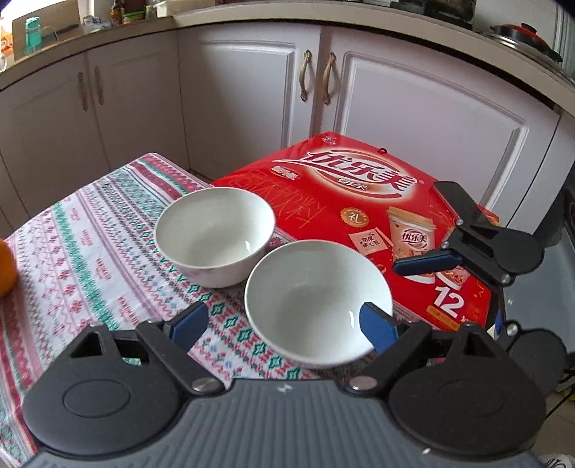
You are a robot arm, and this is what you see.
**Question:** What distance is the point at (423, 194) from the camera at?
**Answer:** 16.4 in or so.

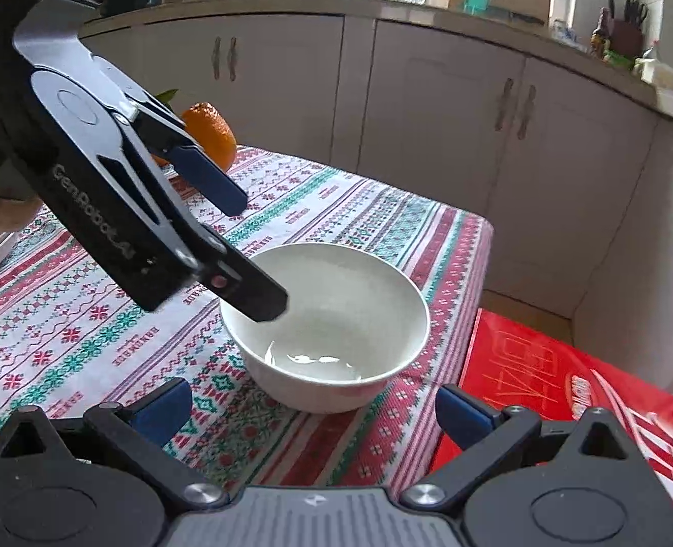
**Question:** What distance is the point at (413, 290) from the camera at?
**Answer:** 8.4 in or so.

